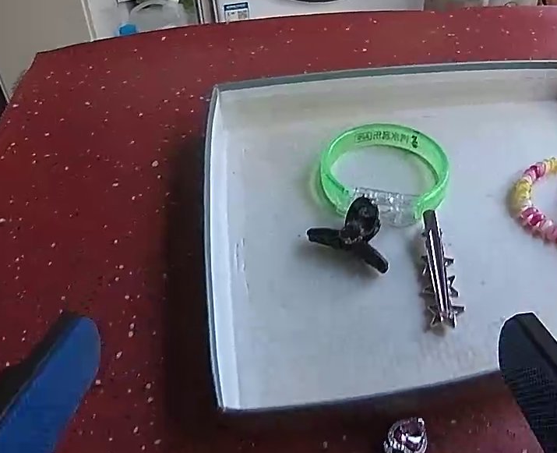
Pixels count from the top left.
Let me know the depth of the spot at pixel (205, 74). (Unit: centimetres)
37.9 cm, roughly.
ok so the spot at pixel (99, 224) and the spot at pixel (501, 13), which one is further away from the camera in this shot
The spot at pixel (501, 13) is deeper.
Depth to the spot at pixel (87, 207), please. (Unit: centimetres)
It's roughly 28.7 cm from the lens.
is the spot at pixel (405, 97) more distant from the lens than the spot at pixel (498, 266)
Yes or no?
Yes.
